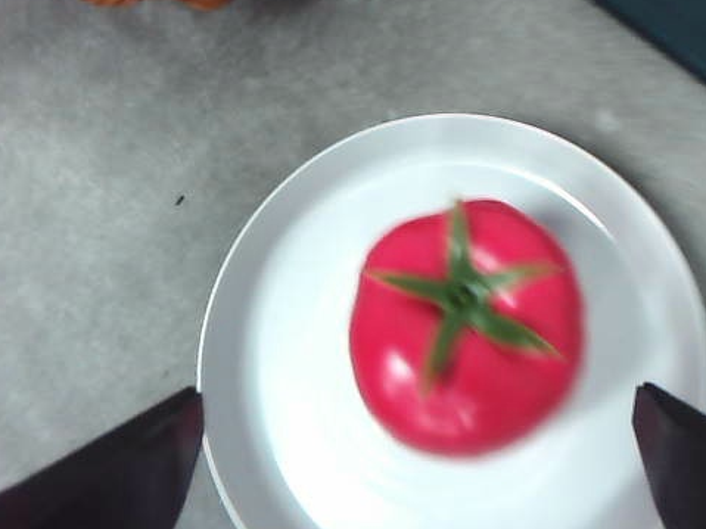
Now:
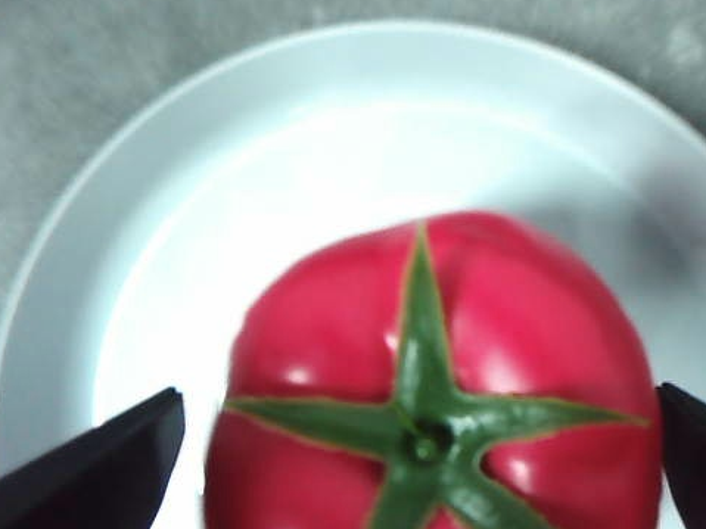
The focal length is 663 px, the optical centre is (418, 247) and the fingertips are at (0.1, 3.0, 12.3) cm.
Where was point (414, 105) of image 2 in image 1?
[449, 160]
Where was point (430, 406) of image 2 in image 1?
[463, 282]
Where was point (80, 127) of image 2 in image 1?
[248, 187]
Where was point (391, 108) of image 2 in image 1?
[436, 162]
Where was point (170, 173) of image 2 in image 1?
[307, 207]
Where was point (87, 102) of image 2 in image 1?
[253, 172]
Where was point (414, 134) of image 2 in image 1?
[450, 177]
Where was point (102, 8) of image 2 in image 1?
[262, 117]
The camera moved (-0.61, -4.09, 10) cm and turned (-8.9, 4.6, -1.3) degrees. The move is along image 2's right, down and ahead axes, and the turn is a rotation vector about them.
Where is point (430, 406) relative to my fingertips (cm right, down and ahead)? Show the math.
In image 1: (463, 282)
Lens distortion: small
With the camera's turn undone = (463, 282) rotated by (8.9, -4.6, 1.3) degrees = (410, 179)
Disparity in y = 179 - 406 = -227 px
Pixels from centre = 179 - 247 = -68 px
Depth = (focal length * move down - pixels from centre * move ahead) / disparity = (663 * (-4.09) - (-68) * 10) / (-227) = (-2711.67 - (-680)) / (-227) = -2031.67 / (-227) = 9.0 cm
Right of the camera = (x - centre x) * depth / focal length = (430 - 418) * 9.0 / 663 = 0.2 cm
Down from the camera = (y - centre y) * depth / focal length = (406 - 247) * 9.0 / 663 = 2.2 cm
Offset = (right, down, depth) - fingertips = (0.2, 2.2, 9.0) - (0.1, 3.0, 12.3) = (0.1, -0.8, -3.3) cm
Between the fingers? no
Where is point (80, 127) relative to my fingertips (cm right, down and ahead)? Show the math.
In image 1: (248, 187)
Lens distortion: small
With the camera's turn undone = (248, 187) rotated by (8.9, -4.6, 1.3) degrees = (187, 73)
Disparity in x = 187 - 80 = 107 px
Pixels from centre = 187 - 418 = -231 px
Depth = (focal length * move right - pixels from centre * move ahead) / disparity = (663 * (-0.61) - (-231) * 10) / 107 = (-404.43 - (-2310)) / 107 = 1905.57 / 107 = 17.8 cm
Right of the camera = (x - centre x) * depth / focal length = (80 - 418) * 17.8 / 663 = -9.1 cm
Down from the camera = (y - centre y) * depth / focal length = (127 - 247) * 17.8 / 663 = -3.2 cm
Offset = (right, down, depth) - fingertips = (-9.1, -3.2, 17.8) - (0.1, 3.0, 12.3) = (-9.2, -6.2, 5.5) cm
Between the fingers? no
